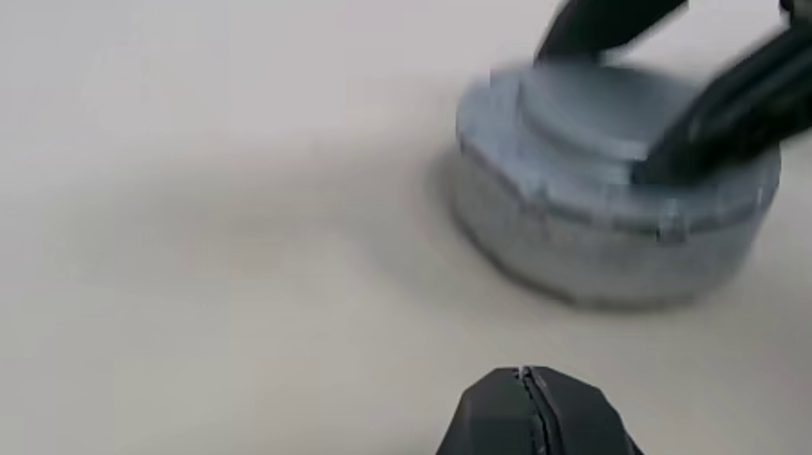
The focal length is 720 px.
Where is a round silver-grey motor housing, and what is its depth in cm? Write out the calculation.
Position in the image: (552, 134)
Endpoints: (461, 166), (767, 208)
Span in pixels = sqrt((767 - 461)^2 + (208 - 166)^2) = 309 px
True span: about 7.8 cm
Distance from the camera = focal length * true span / span in pixels = 720 * 7.8 / 309 = 18.2 cm
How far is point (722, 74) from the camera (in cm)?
16.5
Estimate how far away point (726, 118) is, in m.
0.16
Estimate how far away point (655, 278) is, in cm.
17.4
